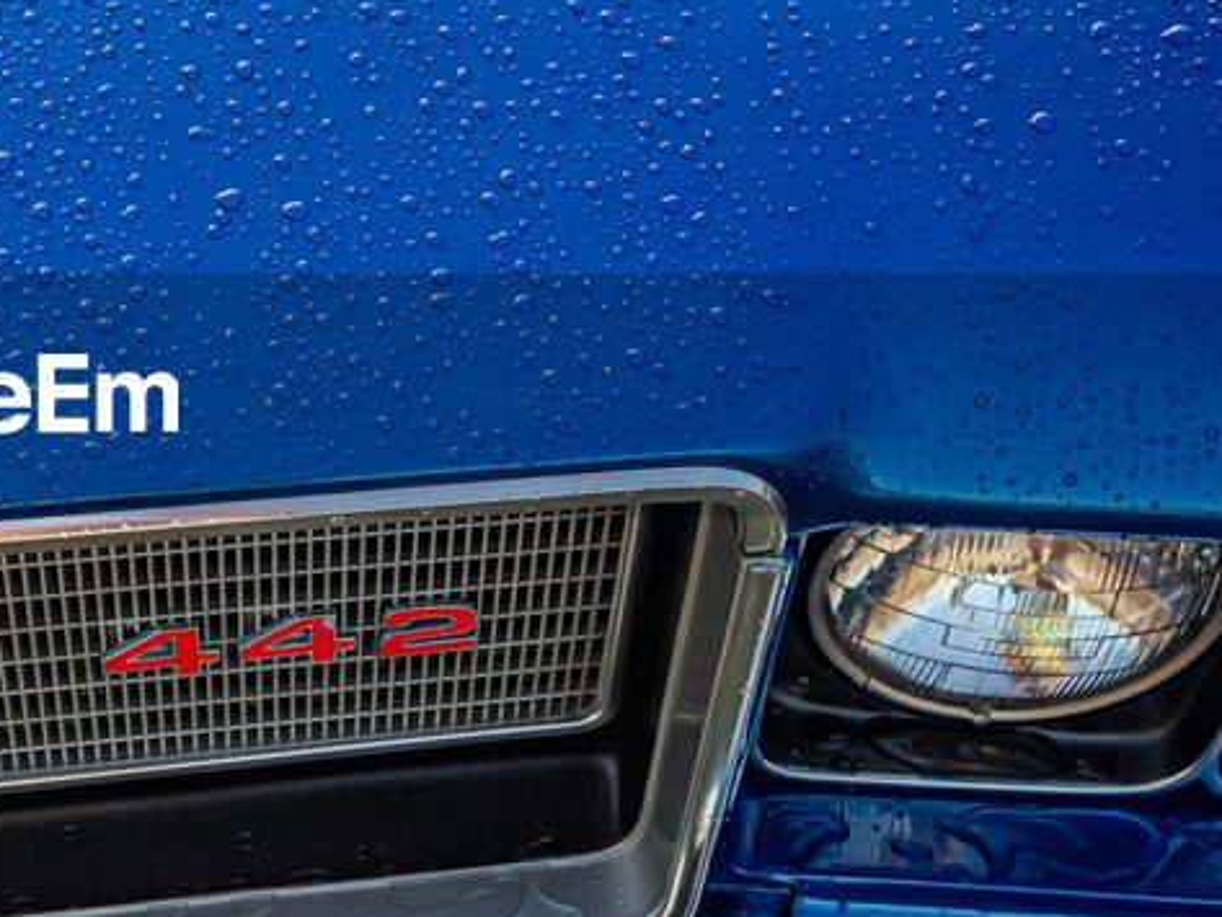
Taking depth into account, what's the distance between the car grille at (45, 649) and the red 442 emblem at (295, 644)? 9.1 cm.
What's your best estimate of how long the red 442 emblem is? 13.6 cm.
